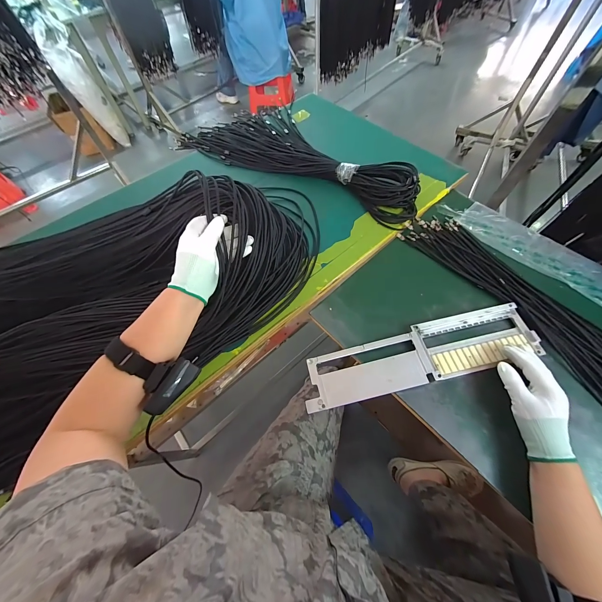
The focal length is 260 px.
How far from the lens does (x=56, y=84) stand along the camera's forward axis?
4.176 ft

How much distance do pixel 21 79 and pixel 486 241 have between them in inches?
75.10

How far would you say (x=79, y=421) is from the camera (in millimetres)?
277

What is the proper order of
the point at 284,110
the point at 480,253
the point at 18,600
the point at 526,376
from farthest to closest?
1. the point at 284,110
2. the point at 480,253
3. the point at 526,376
4. the point at 18,600

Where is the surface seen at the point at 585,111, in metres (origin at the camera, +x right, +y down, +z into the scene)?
(1.030, -0.684, 0.928)

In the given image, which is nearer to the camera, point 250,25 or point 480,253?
point 480,253

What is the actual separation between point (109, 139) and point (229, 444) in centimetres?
240.1

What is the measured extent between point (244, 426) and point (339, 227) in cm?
95.2

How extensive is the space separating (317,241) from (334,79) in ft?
6.767

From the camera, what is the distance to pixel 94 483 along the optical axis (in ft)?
0.685

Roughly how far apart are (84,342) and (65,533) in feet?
1.112

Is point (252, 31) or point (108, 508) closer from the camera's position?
point (108, 508)

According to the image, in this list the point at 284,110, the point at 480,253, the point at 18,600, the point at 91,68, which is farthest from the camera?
the point at 91,68

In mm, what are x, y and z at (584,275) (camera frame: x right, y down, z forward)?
(553, -49, 500)

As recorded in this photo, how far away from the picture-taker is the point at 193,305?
0.363m

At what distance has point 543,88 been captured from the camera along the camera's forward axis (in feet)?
4.779

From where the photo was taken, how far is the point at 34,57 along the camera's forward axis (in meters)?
1.152

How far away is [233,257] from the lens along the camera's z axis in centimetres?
39.5

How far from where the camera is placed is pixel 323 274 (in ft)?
1.710

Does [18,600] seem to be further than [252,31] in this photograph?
No

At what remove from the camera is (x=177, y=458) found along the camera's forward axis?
100.3cm

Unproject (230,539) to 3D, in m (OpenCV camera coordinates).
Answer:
(-0.059, 0.200, 0.216)

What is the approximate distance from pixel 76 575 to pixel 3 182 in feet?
8.002
